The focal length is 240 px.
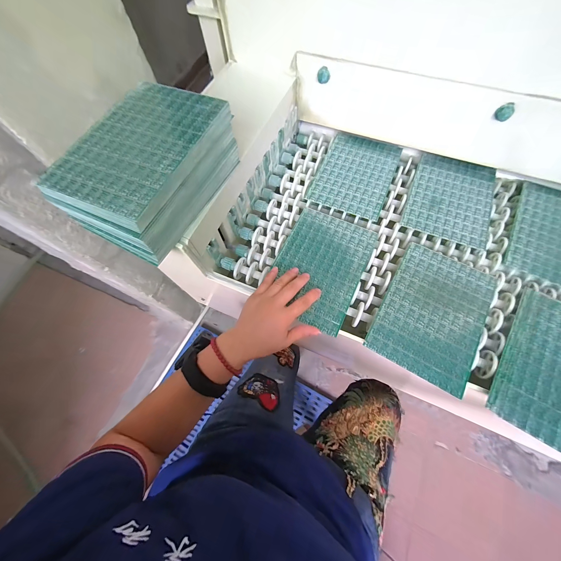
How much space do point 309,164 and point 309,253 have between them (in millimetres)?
226

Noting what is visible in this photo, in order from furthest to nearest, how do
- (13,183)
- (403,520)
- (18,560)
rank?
(403,520), (13,183), (18,560)

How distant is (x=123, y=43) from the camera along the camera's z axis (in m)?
0.524

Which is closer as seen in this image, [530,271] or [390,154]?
[530,271]

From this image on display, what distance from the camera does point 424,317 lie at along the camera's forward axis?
367mm

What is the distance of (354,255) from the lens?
1.352 feet

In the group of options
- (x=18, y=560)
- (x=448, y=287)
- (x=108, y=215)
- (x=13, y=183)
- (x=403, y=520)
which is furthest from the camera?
(x=403, y=520)

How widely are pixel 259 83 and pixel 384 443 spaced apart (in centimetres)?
78.3

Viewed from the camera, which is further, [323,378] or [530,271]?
[323,378]

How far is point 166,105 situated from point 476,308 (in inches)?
20.47

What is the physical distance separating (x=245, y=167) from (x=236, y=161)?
31 millimetres

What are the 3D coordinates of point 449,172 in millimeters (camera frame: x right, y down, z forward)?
(332, -211, 480)

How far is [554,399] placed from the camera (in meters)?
0.315

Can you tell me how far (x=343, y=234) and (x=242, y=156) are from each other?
0.212 metres

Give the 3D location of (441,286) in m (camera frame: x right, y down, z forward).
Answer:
(0.254, 0.010, 0.385)

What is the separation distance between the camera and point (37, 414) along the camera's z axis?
1.337 m

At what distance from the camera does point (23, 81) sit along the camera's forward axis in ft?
1.308

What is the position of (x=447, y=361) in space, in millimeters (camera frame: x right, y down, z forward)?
(234, 114, 341)

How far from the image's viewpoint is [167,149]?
283 mm

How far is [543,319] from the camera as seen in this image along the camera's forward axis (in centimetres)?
35.7

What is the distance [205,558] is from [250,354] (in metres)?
0.190

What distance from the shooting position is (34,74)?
0.410 m

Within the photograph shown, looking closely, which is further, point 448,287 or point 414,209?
point 414,209
